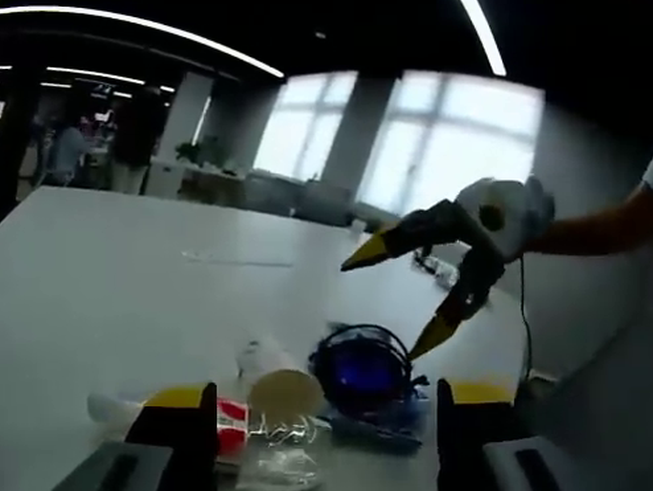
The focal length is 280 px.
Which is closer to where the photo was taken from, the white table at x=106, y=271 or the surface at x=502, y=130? the white table at x=106, y=271
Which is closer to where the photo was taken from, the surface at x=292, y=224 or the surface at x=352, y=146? the surface at x=292, y=224
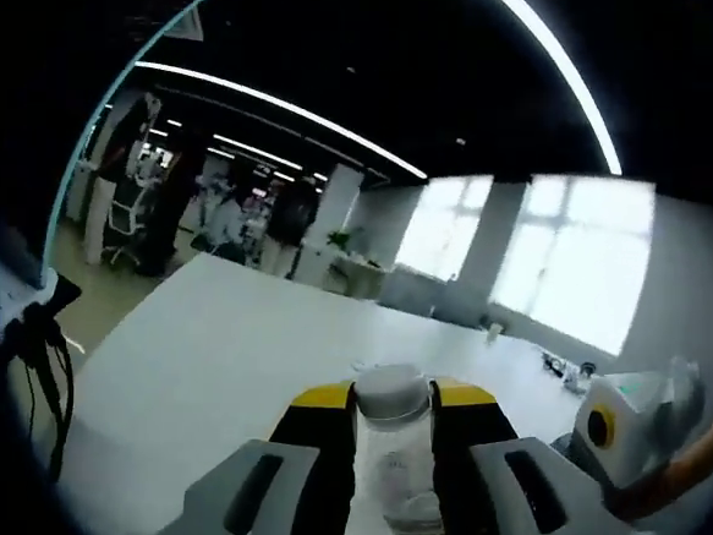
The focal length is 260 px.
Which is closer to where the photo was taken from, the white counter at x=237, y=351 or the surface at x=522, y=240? the white counter at x=237, y=351
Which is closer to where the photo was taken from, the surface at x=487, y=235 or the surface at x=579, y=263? the surface at x=579, y=263
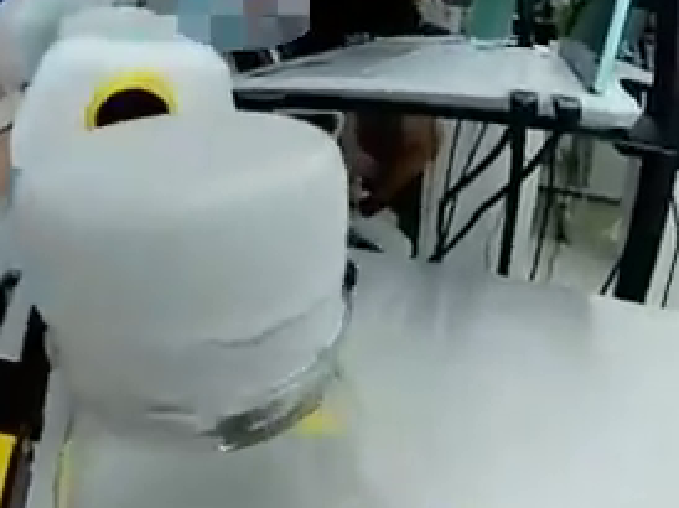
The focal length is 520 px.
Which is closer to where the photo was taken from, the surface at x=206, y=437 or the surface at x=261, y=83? the surface at x=206, y=437
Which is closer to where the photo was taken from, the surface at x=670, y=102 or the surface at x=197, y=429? the surface at x=197, y=429
